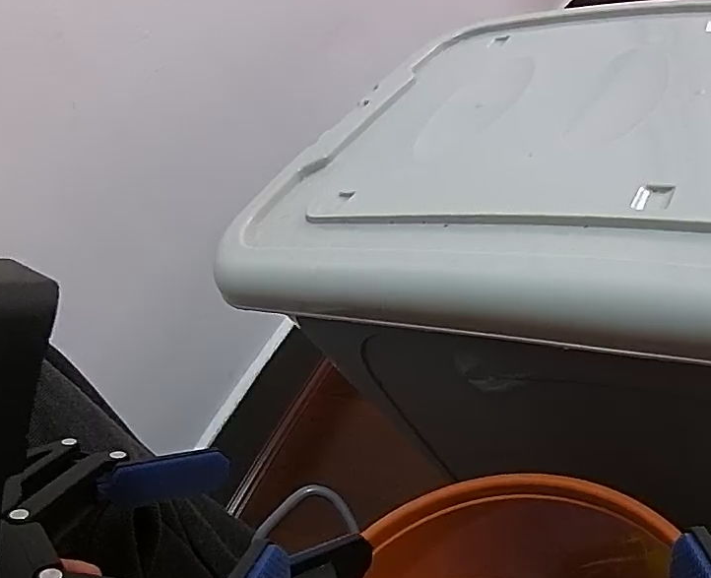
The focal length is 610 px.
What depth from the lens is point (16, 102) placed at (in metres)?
0.554

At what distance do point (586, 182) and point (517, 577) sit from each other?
24.8cm

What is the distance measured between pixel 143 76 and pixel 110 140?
88 millimetres

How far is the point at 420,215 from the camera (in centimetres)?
36.5

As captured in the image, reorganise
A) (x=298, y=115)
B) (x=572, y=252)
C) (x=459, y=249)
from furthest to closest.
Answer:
1. (x=298, y=115)
2. (x=459, y=249)
3. (x=572, y=252)

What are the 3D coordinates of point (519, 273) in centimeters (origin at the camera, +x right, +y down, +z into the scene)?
(7.8, -0.8, 28.3)

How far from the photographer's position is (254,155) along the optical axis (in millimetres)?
807

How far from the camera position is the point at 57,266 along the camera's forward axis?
0.612m

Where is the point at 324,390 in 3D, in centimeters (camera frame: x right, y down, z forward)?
(-4.6, 14.5, 87.1)

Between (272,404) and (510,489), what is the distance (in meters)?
0.566

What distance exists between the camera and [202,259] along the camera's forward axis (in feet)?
2.485

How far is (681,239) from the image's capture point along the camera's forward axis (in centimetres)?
25.4

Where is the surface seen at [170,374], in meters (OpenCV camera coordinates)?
(-0.232, 0.098, 0.726)

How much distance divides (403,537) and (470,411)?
0.143 metres

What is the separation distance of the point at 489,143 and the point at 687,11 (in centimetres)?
28.4

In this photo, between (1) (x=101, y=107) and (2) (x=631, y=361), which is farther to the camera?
(1) (x=101, y=107)

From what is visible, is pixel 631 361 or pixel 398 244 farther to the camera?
pixel 398 244

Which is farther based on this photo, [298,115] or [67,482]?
[298,115]

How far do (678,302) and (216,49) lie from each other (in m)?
0.687

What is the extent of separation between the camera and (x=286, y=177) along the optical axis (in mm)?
509

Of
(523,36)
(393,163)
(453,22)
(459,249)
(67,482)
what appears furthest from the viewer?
(453,22)

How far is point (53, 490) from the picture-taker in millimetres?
177

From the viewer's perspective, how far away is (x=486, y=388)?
0.394 m
